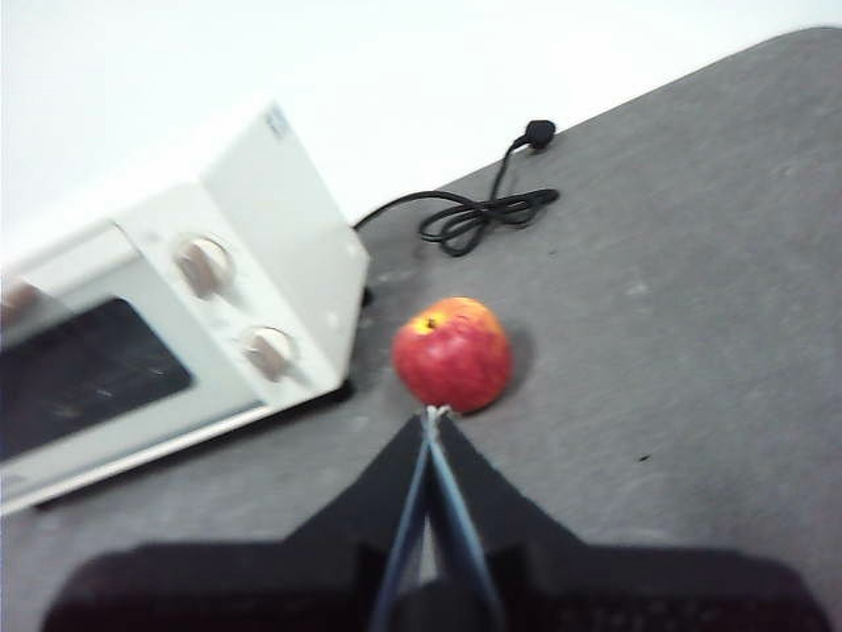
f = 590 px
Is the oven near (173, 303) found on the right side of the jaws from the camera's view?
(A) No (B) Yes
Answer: A
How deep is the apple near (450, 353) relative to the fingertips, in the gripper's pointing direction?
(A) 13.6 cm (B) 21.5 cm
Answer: B
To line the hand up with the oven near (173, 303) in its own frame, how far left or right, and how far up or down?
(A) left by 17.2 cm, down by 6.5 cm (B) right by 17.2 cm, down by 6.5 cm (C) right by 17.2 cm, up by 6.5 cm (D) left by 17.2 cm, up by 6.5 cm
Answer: A
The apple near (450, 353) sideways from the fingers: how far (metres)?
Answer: right by 0.012 m
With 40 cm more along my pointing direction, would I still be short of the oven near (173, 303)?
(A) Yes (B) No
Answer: B
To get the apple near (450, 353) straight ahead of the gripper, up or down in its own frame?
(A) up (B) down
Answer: B
